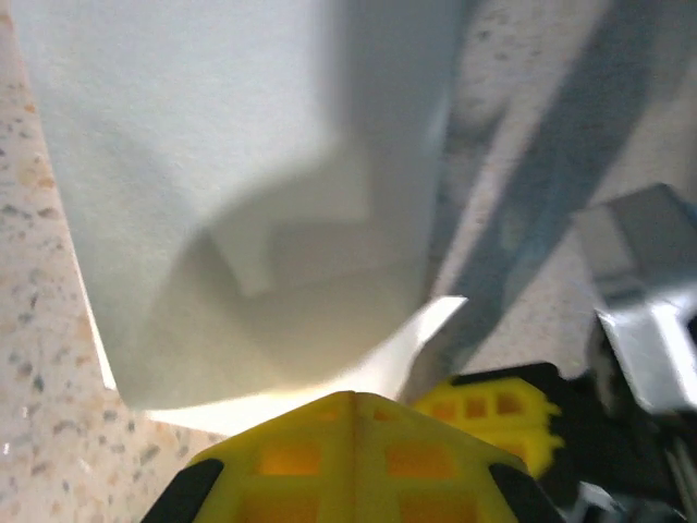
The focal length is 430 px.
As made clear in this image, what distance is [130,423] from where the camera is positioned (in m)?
0.09

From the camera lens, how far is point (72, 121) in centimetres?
6.5

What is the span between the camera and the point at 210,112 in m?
0.08

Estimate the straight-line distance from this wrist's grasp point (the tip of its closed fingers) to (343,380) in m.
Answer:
0.04

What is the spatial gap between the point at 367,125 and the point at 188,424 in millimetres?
84

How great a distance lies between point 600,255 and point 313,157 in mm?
70

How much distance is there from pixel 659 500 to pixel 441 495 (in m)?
0.09

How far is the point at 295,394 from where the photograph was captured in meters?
0.12

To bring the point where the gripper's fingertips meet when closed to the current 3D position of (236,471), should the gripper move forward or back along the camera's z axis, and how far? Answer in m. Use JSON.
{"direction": "back", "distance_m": 0.031}

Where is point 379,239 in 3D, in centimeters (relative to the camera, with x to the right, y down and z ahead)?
(0.9, -0.6, 12.2)

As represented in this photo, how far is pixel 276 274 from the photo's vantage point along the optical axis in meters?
0.10

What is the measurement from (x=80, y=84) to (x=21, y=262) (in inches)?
1.16

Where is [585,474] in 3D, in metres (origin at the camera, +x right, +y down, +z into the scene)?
(0.065, 0.058, 0.114)

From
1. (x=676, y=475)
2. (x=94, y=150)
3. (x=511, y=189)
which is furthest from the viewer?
(x=511, y=189)

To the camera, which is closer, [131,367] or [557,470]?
[131,367]

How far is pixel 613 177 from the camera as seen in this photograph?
0.23m

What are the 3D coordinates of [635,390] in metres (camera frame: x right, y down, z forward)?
(0.063, 0.029, 0.093)

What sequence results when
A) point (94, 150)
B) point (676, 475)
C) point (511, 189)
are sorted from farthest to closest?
point (511, 189) → point (676, 475) → point (94, 150)

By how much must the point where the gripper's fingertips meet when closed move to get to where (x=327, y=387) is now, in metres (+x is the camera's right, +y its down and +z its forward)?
(-0.008, 0.004, 0.036)

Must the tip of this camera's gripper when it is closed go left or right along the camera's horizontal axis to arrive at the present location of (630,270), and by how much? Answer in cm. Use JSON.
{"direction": "right", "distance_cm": 5.9}

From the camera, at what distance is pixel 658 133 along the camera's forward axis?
0.26 m

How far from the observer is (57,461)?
0.08 meters

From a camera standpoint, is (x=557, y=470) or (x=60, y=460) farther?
(x=557, y=470)

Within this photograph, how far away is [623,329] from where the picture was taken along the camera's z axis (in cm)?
8.5

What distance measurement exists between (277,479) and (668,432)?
11.9 cm

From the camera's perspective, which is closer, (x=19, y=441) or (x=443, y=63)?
(x=19, y=441)

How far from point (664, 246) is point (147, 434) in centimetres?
11.9
